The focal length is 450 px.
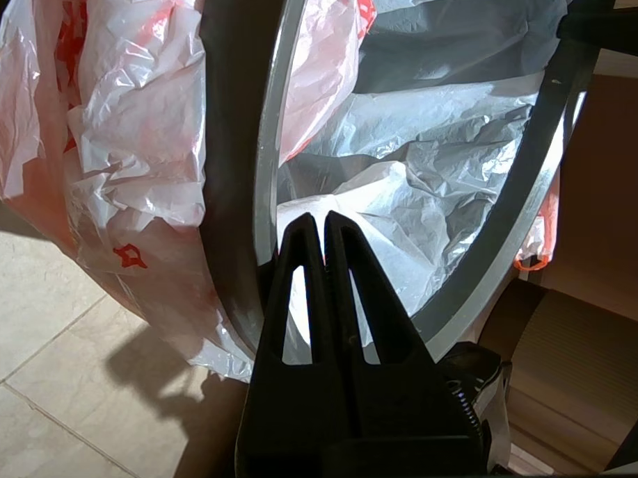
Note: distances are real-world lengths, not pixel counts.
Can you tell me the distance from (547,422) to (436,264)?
124.7 centimetres

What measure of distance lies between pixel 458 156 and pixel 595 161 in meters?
1.056

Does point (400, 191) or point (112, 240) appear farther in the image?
point (400, 191)

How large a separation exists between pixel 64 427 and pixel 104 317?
0.123 metres

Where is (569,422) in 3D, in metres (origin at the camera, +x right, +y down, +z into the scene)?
(0.643, 0.476, 1.209)

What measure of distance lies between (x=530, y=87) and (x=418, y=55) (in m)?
0.070

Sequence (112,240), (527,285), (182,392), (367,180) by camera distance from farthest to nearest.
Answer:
1. (527,285)
2. (182,392)
3. (367,180)
4. (112,240)

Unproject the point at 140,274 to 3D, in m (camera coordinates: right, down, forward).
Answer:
(-0.053, 0.010, 0.129)

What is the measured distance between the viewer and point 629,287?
116.7 centimetres

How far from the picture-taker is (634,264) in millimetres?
1144

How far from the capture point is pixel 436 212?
25.4 cm

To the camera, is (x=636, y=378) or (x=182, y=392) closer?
(x=182, y=392)

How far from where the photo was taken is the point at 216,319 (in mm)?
137

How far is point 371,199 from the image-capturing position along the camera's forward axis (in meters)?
0.220

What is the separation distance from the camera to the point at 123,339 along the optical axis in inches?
17.72

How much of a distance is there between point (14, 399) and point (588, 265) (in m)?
1.286

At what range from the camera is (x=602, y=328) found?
1.186 m

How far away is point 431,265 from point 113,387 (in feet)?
1.236

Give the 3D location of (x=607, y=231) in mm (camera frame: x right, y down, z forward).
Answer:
(702, -19, 1163)

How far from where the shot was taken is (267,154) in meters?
0.103

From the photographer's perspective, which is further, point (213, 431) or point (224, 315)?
point (213, 431)

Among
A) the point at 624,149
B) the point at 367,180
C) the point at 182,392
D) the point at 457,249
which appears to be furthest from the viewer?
the point at 624,149

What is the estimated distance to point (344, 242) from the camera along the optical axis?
12.4 centimetres
